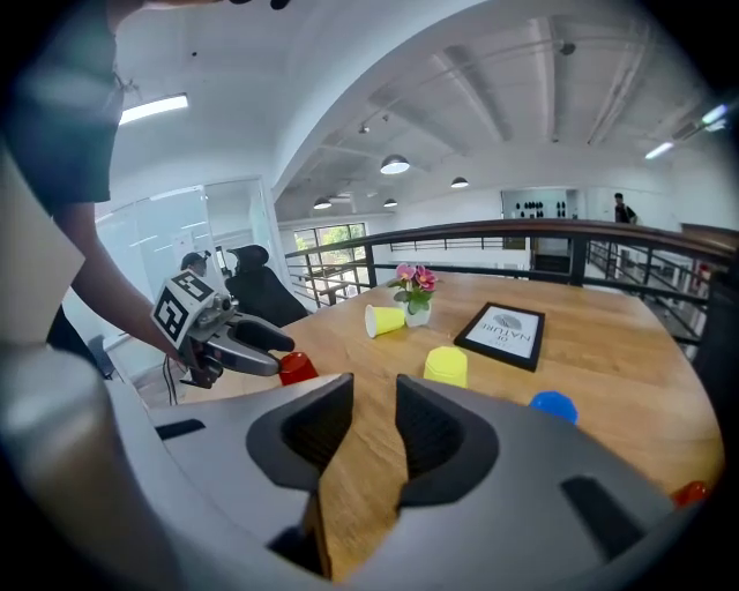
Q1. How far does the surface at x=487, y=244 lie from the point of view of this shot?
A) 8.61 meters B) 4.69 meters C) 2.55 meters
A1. B)

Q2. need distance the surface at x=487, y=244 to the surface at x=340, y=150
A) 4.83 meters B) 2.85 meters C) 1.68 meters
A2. A)

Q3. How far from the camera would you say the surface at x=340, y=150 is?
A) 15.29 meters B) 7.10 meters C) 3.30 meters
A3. C)

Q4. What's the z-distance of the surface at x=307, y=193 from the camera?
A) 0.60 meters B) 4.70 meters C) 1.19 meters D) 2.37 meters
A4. B)

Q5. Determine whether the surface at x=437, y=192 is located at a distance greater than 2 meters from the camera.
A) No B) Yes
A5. B)

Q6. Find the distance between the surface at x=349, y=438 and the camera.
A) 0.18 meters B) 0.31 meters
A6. A)

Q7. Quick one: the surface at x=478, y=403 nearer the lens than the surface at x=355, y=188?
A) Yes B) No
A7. A)

